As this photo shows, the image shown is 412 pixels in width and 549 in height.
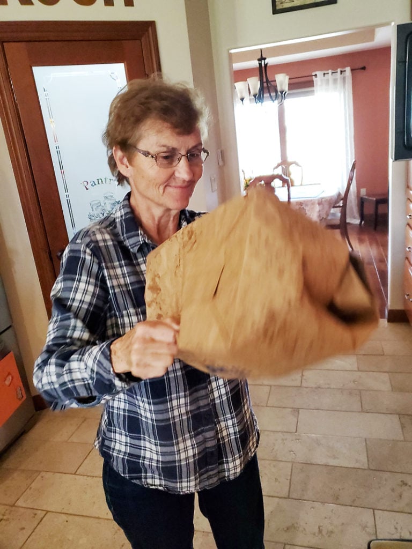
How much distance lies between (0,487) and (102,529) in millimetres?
614

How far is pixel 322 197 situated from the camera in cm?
395

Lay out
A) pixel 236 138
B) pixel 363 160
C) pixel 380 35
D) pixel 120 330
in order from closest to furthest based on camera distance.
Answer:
pixel 120 330 < pixel 236 138 < pixel 380 35 < pixel 363 160

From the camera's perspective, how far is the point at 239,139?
6.18 meters

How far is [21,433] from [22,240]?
105 centimetres

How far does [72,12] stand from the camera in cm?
198

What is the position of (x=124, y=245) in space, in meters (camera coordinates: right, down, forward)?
(-0.16, -0.05, 0.76)

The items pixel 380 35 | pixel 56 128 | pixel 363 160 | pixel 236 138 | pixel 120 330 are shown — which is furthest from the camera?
pixel 363 160

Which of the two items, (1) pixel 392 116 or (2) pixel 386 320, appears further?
(2) pixel 386 320

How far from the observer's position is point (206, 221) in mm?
472

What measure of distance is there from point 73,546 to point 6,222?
1.52 m

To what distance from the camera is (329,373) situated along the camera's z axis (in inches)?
94.9

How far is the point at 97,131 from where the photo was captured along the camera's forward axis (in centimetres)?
214

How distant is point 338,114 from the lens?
5988 millimetres

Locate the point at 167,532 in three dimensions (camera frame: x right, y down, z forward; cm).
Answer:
(-8, 54, 84)

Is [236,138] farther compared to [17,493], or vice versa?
[236,138]

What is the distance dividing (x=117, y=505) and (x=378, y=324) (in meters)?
0.74

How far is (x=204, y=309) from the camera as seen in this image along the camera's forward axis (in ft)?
1.38

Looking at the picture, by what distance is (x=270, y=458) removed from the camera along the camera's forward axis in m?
1.82

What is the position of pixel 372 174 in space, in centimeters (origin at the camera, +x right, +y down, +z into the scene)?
(256, -154, 615)

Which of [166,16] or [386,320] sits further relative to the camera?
[386,320]

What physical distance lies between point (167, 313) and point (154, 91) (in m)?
0.49

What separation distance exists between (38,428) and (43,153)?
1.50 m
